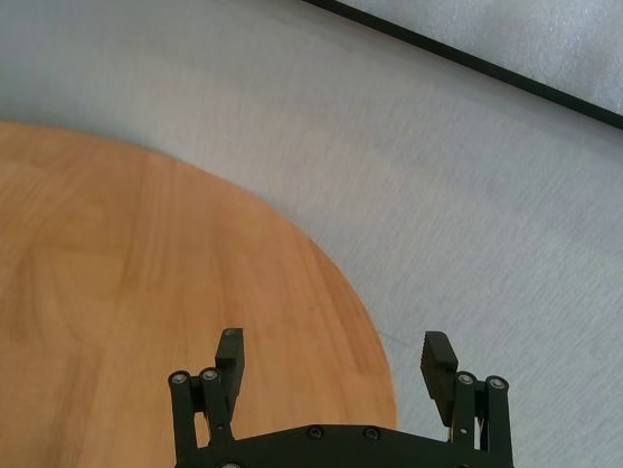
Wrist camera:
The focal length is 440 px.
> How far does the surface at (251, 323) lie from the point of view of this shot in centimeters? Number only.
37.3
> Give me the direct distance from the surface at (622, 93) to the surface at (251, 323). (Unit: centimeters) Number only.
40.3
> Could you check if the surface at (393, 85) is closer to the camera than 100 cm? Reply YES or NO.
YES
> Are the camera and the surface at (622, 93) separated by more than 26 cm? Reply YES or NO.
YES
> Can you tell how far the surface at (603, 381) is from the camera in centimeters? Number only.
56.4
> Could you estimate how far the surface at (242, 95) is from the camera in centimeters? Number only.
53.4
> Work out how far the surface at (319, 65) is from the surface at (603, 381). (Unit: centimeters) Number only.
52.6
> Estimate depth: the surface at (499, 143). (Unit: centimeters) Number only.
48.2
